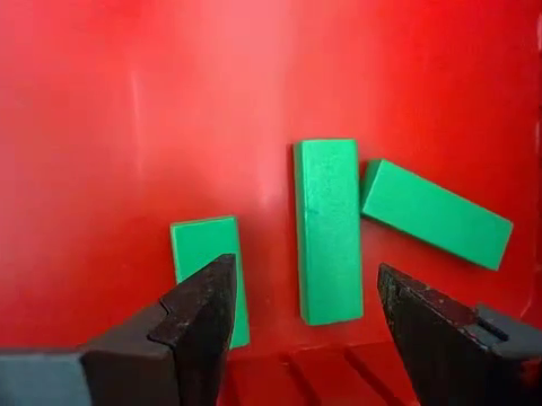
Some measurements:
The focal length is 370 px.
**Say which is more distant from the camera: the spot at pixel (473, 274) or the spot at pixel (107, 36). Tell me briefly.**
The spot at pixel (473, 274) is farther.

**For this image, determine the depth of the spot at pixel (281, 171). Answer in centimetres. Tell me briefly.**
Roughly 16.8 centimetres.

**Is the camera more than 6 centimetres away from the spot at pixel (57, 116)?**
yes

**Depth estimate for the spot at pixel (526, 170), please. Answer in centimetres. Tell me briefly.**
Depth: 20.3 centimetres.

